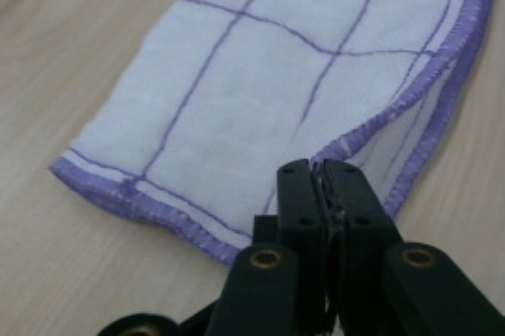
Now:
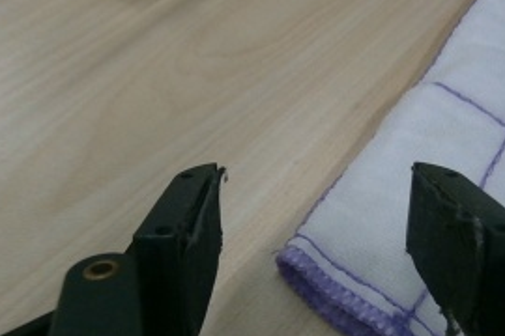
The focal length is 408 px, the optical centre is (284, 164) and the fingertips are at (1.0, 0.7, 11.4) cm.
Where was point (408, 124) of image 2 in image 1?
[155, 37]
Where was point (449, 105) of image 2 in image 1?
[189, 12]
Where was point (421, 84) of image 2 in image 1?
[171, 4]
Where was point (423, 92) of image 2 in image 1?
[169, 9]
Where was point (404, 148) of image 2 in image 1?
[149, 57]
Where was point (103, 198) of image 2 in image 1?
out of view
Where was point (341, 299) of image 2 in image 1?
[87, 182]
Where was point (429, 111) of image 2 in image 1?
[171, 21]
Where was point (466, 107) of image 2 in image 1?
[203, 9]
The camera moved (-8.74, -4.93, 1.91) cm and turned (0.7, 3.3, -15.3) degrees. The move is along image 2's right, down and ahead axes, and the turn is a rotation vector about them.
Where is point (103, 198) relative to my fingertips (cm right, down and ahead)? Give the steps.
Match in image 1: out of view, so can't triangulate
Depth ≈ 14.3 cm
Right of the camera = (x − centre x) × depth / focal length = (103 − 284) × 14.3 / 408 = -6.3 cm
Down from the camera = (y − centre y) × depth / focal length = (198 − 164) × 14.3 / 408 = 1.2 cm
From the fingertips = (right, down, depth) − fingertips = (-6.3, 1.2, 14.3) − (1.0, 0.7, 11.4) = (-7.3, 0.5, 2.9) cm
Would the fingertips close on that exact spot? no
